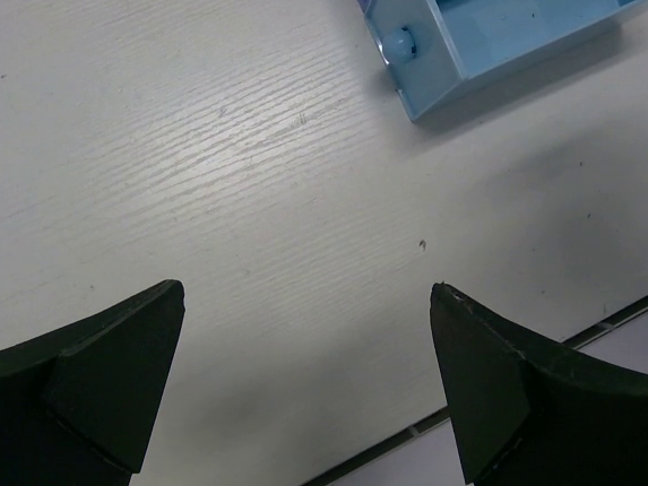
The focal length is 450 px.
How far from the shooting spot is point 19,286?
0.252 metres

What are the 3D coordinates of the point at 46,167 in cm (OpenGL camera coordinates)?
(-16.0, 4.4, -25.3)

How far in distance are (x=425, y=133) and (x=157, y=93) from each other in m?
0.166

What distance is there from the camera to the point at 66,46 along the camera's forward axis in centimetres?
25.4

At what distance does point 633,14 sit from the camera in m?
0.262

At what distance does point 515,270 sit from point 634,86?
0.499ft

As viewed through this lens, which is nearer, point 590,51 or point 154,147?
point 154,147

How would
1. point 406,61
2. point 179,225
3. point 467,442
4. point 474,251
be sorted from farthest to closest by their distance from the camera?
point 474,251 > point 179,225 > point 406,61 > point 467,442

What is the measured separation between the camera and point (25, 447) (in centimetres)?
7.2

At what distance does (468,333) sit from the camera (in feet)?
0.360

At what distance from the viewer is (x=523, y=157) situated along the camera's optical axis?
28.9 centimetres

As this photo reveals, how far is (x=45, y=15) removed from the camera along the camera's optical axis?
253 mm

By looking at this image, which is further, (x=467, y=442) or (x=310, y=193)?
(x=310, y=193)

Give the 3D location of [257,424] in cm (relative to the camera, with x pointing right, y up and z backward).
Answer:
(-4.1, -11.0, -26.9)

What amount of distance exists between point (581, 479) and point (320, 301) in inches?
8.35

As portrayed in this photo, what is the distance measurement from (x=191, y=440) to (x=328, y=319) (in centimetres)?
10.9

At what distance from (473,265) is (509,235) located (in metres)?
0.031

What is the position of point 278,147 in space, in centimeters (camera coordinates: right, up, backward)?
(-2.7, 5.8, -27.0)

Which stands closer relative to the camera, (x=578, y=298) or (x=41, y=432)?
(x=41, y=432)

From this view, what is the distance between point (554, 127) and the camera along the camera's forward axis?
292 mm

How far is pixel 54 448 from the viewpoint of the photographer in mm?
80

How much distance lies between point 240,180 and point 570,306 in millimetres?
231

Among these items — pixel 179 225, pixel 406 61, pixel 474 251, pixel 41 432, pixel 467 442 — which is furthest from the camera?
pixel 474 251
